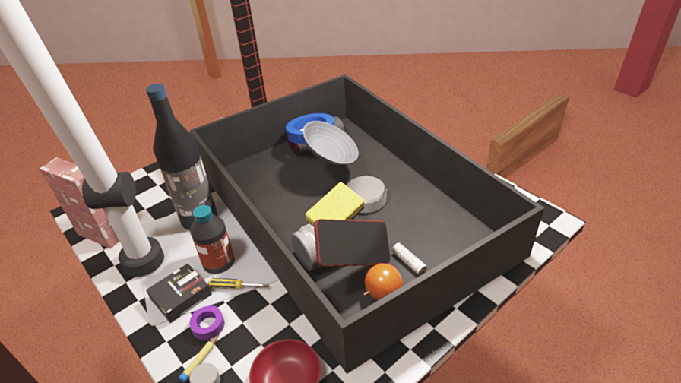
Less than 640 mm between the lens and the bowl @ 330,143? Write 1 for yes and 0 for no.
=> 0
what depth is the box @ 178,292 at
Measure in mm.
=> 829 mm
Which sits in front relative to the camera, the bottle @ 211,241 or the spot at pixel 311,99?
=> The bottle @ 211,241
Which one is closer up, the spot at pixel 417,148 or the battery @ 409,259?
=> The battery @ 409,259
What depth does the camera see the spot at pixel 207,273 at? Measure in mm.
=> 896 mm
The spot at pixel 605,372 — depth? Measure in mm.
=> 1653 mm
What depth does the camera see the spot at pixel 641,320 at? Measure in mm.
=> 1797 mm
